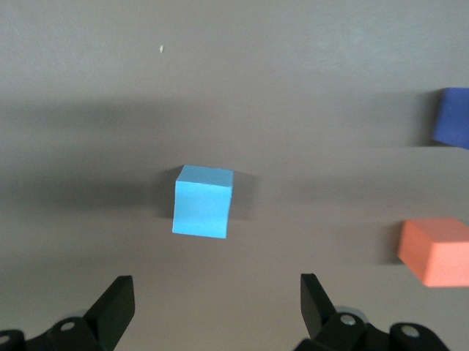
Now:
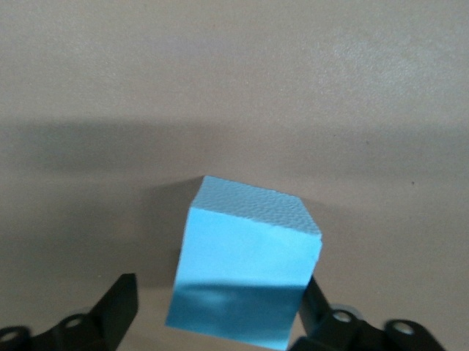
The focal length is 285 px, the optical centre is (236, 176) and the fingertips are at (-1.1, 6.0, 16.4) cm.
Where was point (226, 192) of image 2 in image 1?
[194, 172]
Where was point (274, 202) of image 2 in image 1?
[216, 174]
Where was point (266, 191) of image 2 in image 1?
[214, 169]
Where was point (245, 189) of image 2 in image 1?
[204, 169]
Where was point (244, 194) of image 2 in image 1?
[203, 171]
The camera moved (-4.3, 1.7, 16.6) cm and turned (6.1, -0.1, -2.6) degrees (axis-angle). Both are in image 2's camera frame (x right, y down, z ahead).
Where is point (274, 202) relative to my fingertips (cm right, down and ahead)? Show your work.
Match in image 1: (216, 174)
Lens distortion: small
Corrected for the turn = (216, 174) rotated by (-6.1, 0.1, 2.6) degrees = (216, 204)
Shift in x = 216 - 274 = -58 px
Pixels from centre = 216 - 236 = -20 px
Depth = (focal length · move right - pixels from centre · move ahead) / shift = (285 · (-4.3) - (-20) · 16.6) / (-58) = (-1225.5 - (-332)) / (-58) = -893.5 / (-58) = 15.4 cm
Right of the camera = (x - centre x) · depth / focal length = (274 - 236) · 15.4 / 285 = 2.1 cm
Down from the camera = (y - centre y) · depth / focal length = (202 - 176) · 15.4 / 285 = 1.4 cm
From the fingertips = (right, down, depth) - fingertips = (2.1, 1.4, 15.4) - (-1.1, 6.0, 16.4) = (3.2, -4.6, -1.0) cm
Would closing now pinch that exact spot? no
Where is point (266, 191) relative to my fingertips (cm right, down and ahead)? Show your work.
Match in image 1: (214, 169)
Lens distortion: small
Corrected for the turn = (214, 169) rotated by (-6.1, 0.1, 2.6) degrees = (214, 198)
Shift in x = 214 - 266 = -52 px
Pixels from centre = 214 - 236 = -22 px
Depth = (focal length · move right - pixels from centre · move ahead) / shift = (285 · (-4.3) - (-22) · 16.6) / (-52) = (-1225.5 - (-365.2)) / (-52) = -860.3 / (-52) = 16.5 cm
Right of the camera = (x - centre x) · depth / focal length = (266 - 236) · 16.5 / 285 = 1.7 cm
Down from the camera = (y - centre y) · depth / focal length = (191 - 176) · 16.5 / 285 = 0.9 cm
From the fingertips = (right, down, depth) - fingertips = (1.7, 0.9, 16.5) - (-1.1, 6.0, 16.4) = (2.8, -5.1, 0.1) cm
Would closing now pinch that exact spot? no
